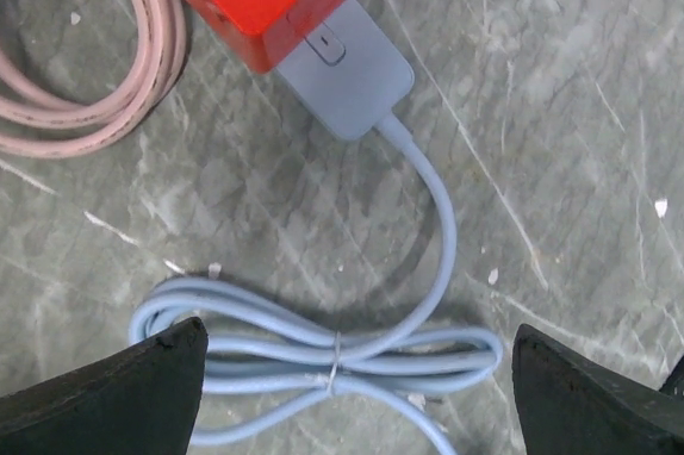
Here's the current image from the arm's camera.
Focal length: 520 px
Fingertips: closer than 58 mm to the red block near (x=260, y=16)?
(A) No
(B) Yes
A
